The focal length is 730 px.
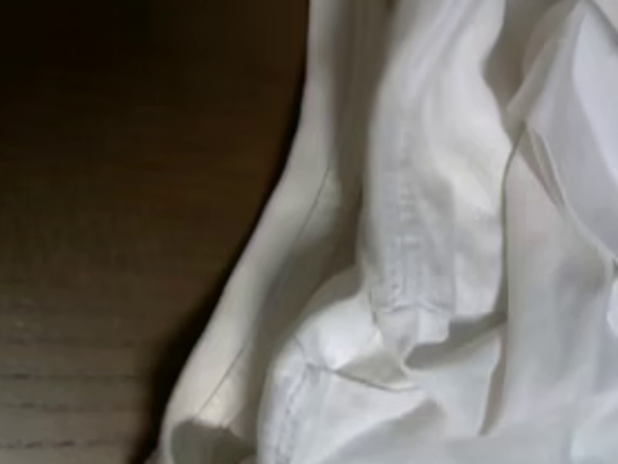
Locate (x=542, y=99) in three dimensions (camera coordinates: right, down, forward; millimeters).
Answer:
(59, -33, 182)

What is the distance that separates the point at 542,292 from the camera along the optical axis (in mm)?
195

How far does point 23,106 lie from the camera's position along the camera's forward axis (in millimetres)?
159

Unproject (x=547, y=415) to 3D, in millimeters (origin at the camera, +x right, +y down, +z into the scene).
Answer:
(69, 53, 206)

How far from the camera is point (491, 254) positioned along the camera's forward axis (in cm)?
19.1

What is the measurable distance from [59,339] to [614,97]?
0.152m

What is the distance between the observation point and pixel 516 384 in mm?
195

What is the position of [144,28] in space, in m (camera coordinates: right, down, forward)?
(-0.037, -0.046, 0.168)

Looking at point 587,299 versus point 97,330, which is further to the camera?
point 587,299

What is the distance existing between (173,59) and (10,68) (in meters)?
0.036

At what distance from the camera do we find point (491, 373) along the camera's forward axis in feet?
0.634

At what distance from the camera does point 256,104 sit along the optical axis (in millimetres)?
183

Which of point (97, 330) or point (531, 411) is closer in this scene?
point (97, 330)

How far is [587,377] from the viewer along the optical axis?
0.675 feet

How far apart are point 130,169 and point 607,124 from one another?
0.400 ft

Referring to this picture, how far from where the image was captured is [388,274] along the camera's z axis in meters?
0.178

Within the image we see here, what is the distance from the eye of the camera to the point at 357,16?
0.608 feet

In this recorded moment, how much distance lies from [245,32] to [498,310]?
0.317ft

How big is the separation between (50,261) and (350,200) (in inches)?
2.88

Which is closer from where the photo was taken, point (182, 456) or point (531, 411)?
point (182, 456)

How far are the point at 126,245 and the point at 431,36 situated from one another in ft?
0.287
